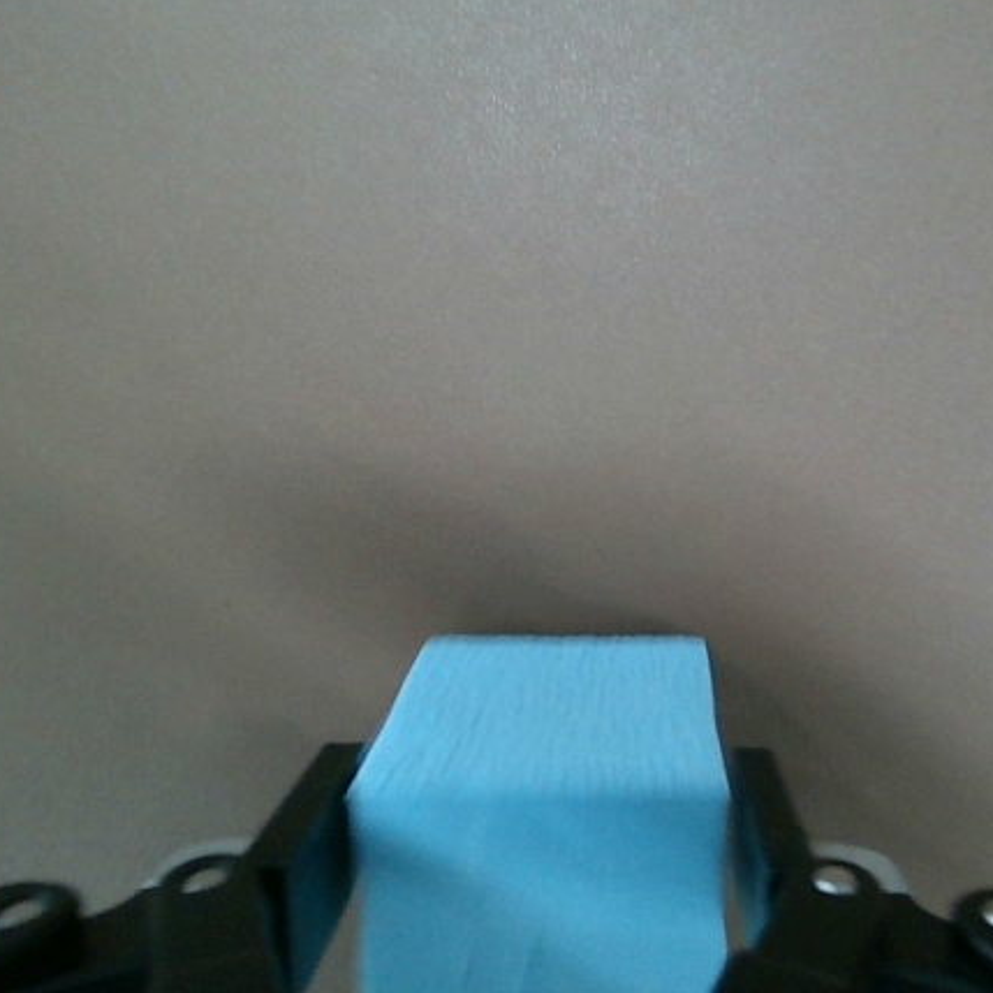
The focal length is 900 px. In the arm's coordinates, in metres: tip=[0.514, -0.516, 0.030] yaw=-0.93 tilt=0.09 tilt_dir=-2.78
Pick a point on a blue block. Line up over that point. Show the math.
Blue block: pixel (545, 727)
Going straight down, the gripper lands at: (548, 786)
Offset right in the image ≈ 0.001 m
Offset up in the image ≈ 0.018 m
Image right, in the arm's axes = (cos(yaw), sin(yaw)) = (cos(-0.93), sin(-0.93)) = (0.598, -0.802)
Image up, in the arm's axes = (-sin(yaw), cos(yaw)) = (0.802, 0.598)
Move = offset right × image right + offset up × image up = 0.001 × (0.598, -0.802) + 0.018 × (0.802, 0.598) = (0.015, 0.010) m
Goal = tip + move = (0.514, -0.516) + (0.015, 0.010) = (0.529, -0.506) m
Distance to move = √(0.015² + 0.010²) = 0.018 m
Lined up before the move (within 0.02 m)? 0.018 < 0.02, so yes
